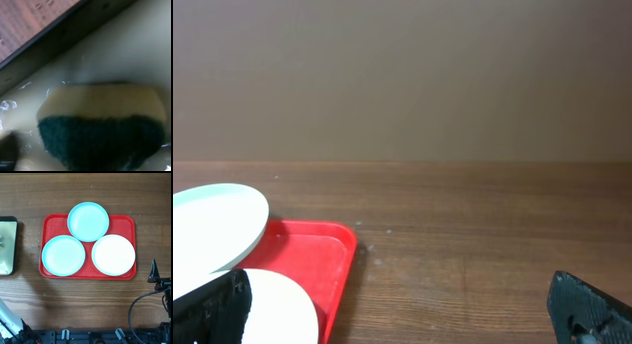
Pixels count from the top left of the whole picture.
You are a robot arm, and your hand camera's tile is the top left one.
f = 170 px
Which horizontal and vertical shift centers the end effector on the sponge located at x=102, y=117?
A) right: 0.3 cm, down: 2.8 cm
B) right: 0.3 cm, up: 2.8 cm
B
